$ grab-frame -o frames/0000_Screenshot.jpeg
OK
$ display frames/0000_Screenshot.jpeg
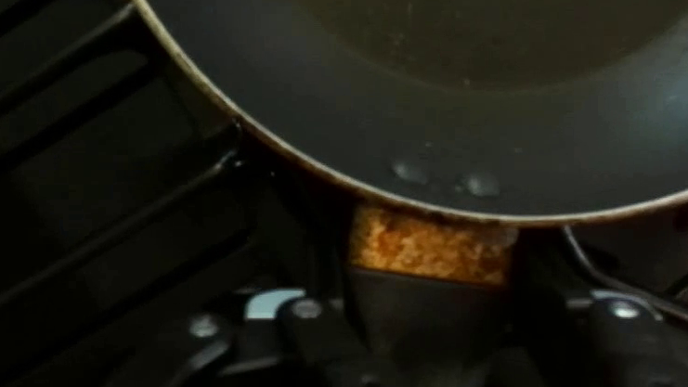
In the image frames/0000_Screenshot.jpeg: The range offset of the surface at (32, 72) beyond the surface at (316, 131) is 2.7 centimetres.
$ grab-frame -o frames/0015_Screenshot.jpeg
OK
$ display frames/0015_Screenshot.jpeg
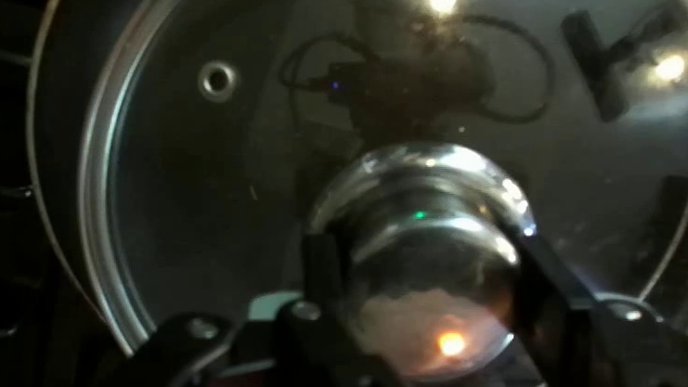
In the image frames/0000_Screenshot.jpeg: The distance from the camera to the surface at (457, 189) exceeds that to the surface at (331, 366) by 5.9 centimetres.
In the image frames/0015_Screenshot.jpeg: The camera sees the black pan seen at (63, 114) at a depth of 18.4 centimetres.
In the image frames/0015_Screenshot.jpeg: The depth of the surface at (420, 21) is 17.0 centimetres.
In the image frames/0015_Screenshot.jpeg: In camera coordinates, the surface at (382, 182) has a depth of 16.4 centimetres.
